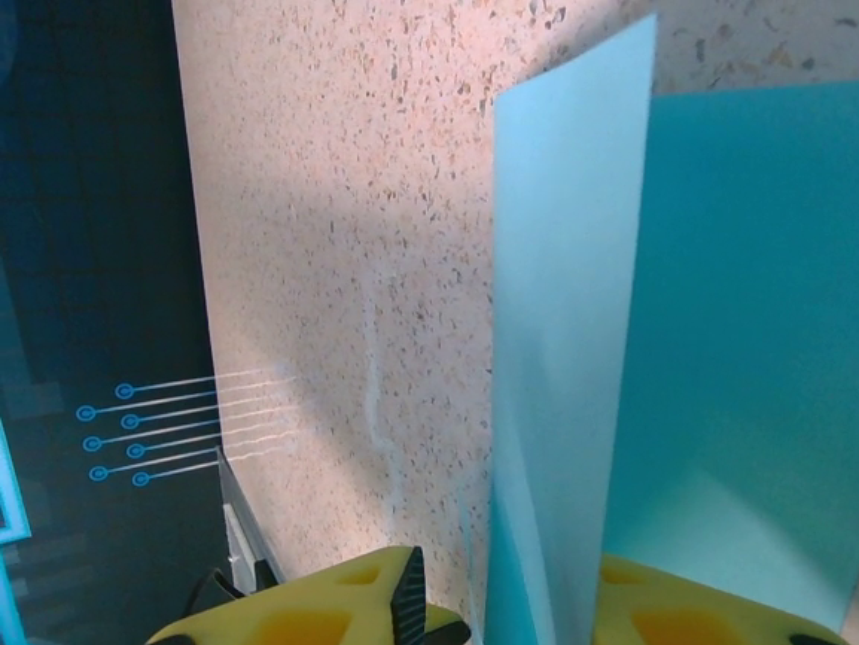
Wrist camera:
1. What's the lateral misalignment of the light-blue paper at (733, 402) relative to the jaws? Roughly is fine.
4 cm to the right to line up with the light-blue paper at (733, 402).
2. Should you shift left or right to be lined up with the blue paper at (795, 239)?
Pretty sure it's right.
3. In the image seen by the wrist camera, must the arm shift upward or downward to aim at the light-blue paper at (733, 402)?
It's up.
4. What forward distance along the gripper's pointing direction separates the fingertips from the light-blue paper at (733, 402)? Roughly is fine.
About 2 cm.
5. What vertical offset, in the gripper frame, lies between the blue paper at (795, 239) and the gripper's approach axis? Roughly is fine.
Shift 5 cm up to line up.
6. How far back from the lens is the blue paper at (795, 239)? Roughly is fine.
It's about 9 cm away.
